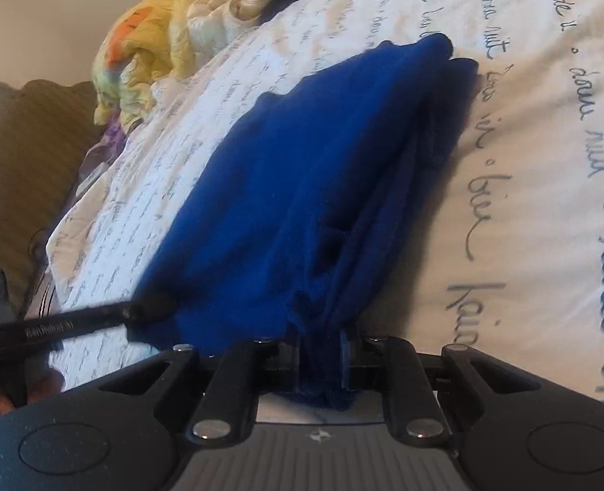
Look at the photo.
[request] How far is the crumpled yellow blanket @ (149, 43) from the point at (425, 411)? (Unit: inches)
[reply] 41.5
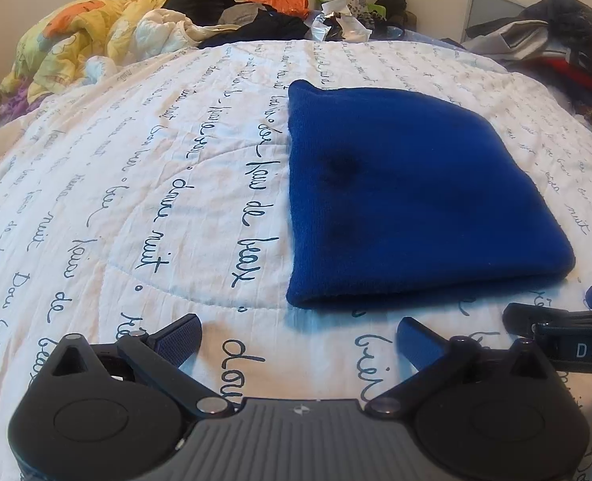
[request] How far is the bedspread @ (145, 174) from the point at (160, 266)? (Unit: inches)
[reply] 4.4
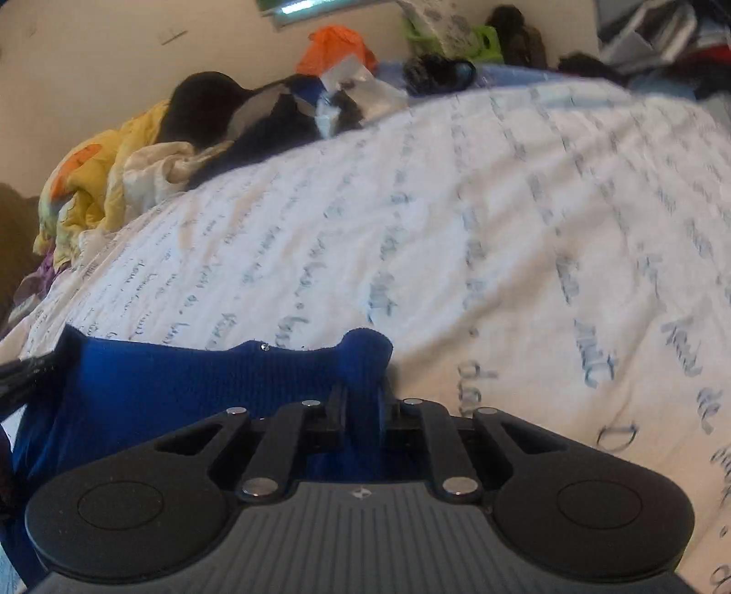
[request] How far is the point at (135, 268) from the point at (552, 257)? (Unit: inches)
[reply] 21.4
